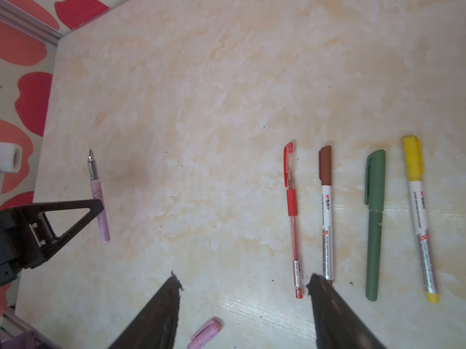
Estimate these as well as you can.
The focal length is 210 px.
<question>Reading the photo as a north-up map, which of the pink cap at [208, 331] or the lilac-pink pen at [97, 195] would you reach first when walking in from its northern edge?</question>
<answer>the lilac-pink pen</answer>
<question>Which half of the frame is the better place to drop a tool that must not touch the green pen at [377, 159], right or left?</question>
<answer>left</answer>
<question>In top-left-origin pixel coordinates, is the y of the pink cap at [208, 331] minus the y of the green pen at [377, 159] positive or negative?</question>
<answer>positive</answer>
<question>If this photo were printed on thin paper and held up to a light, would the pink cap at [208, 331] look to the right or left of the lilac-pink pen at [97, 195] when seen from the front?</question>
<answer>right</answer>
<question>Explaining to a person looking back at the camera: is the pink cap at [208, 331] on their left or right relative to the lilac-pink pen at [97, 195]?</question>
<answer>left</answer>
